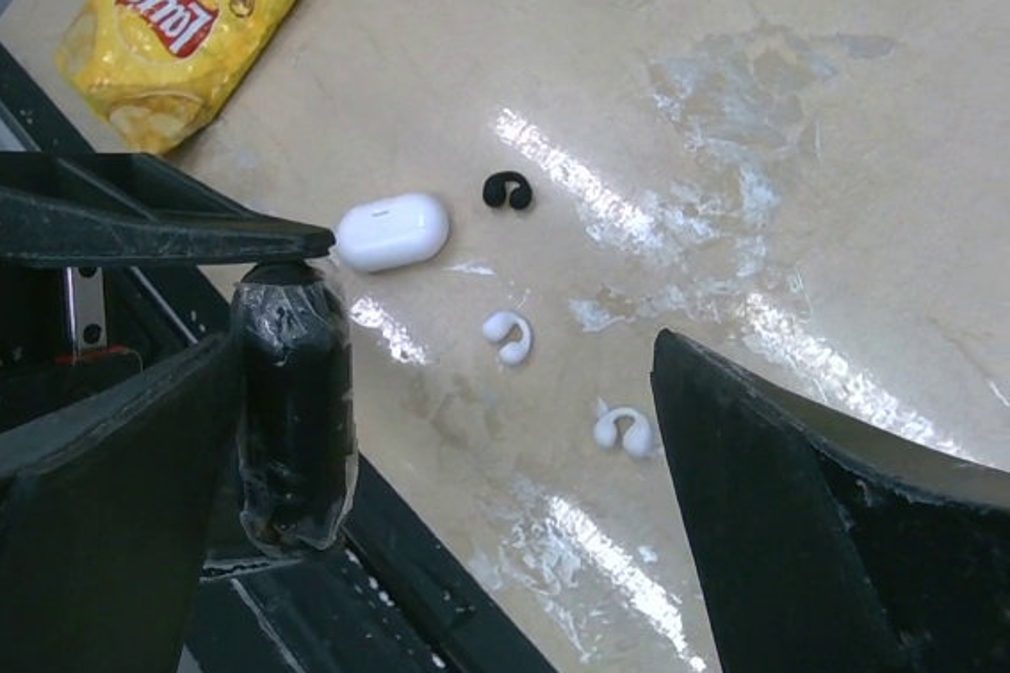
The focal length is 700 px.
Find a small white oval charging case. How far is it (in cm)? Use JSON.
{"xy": [390, 228], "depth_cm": 38.4}
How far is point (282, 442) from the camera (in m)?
0.15
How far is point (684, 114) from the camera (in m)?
0.36
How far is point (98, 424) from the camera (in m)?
0.09
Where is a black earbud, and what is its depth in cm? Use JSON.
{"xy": [506, 191], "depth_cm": 38.6}
